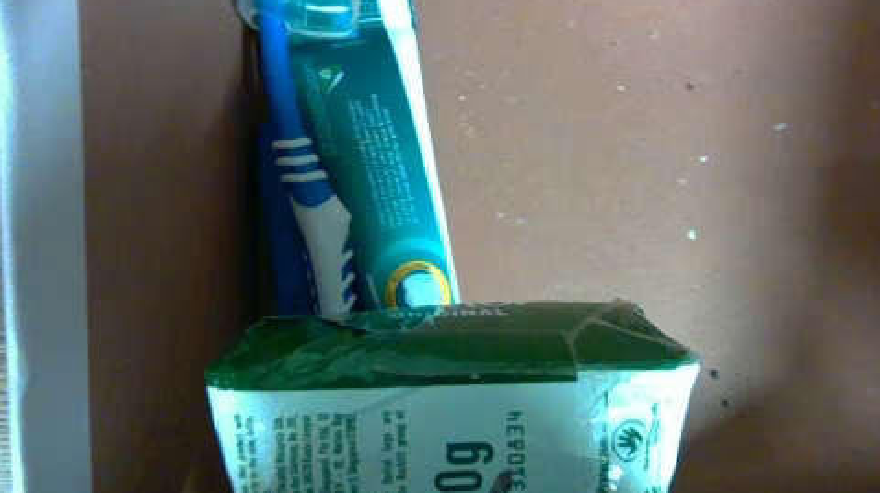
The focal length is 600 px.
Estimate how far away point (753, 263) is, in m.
0.158
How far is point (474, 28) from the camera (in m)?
0.143
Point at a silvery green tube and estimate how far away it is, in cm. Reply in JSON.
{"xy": [358, 74], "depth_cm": 12.4}
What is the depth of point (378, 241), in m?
0.127
